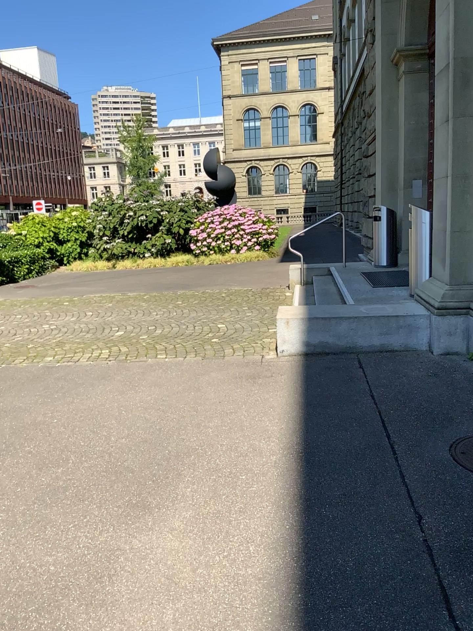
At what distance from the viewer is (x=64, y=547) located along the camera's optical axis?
8.15 ft

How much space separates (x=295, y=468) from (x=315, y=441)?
0.36 m

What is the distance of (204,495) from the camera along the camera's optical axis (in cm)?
289

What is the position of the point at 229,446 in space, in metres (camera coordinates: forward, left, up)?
(3.46, 0.04, -0.91)

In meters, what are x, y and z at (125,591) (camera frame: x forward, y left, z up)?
(2.17, 0.45, -1.17)

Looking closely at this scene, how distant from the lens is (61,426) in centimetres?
389

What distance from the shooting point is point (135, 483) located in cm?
305

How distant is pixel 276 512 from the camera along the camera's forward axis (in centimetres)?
269

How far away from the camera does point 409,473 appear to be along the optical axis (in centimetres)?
295

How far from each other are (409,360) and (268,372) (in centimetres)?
132

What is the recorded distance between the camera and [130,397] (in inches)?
175

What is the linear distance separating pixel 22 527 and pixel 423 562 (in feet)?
6.31

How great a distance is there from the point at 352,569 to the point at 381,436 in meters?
1.31

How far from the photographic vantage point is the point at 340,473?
3.00m

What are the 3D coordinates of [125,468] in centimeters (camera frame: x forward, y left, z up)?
(322, 67, -98)

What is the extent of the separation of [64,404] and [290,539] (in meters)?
2.52

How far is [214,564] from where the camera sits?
7.60ft
